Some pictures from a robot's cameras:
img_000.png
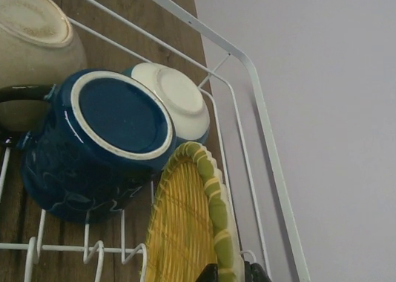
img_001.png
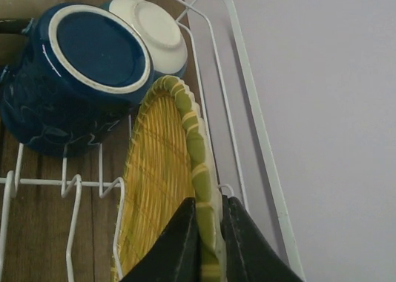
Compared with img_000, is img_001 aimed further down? Yes
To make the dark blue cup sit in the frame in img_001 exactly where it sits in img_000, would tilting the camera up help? Yes
